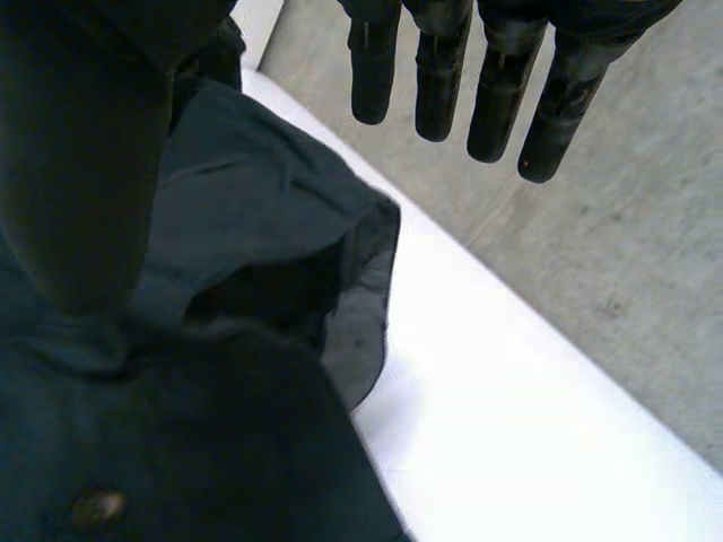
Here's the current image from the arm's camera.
1. Would the spot at (x=618, y=444) be more than 10 inches from the camera in this shot?
1. Yes 2. No
1. Yes
2. Would the spot at (x=610, y=496) be more than 7 inches from the camera in this shot?
1. Yes 2. No
1. Yes
3. Would the spot at (x=575, y=359) be more than 10 inches from the camera in this shot?
1. No 2. Yes
2. Yes
4. Would the spot at (x=638, y=348) be more than 53 inches from the camera in this shot?
1. No 2. Yes
1. No
5. Would the spot at (x=677, y=270) be more than 40 inches from the camera in this shot?
1. Yes 2. No
2. No
6. Would the spot at (x=287, y=98) be more than 15 inches from the camera in this shot?
1. Yes 2. No
1. Yes
7. Find the distance between the spot at (x=522, y=325) and the camera.
1. 13.4 inches 2. 4.6 inches 3. 22.9 inches 4. 7.9 inches
3. 22.9 inches
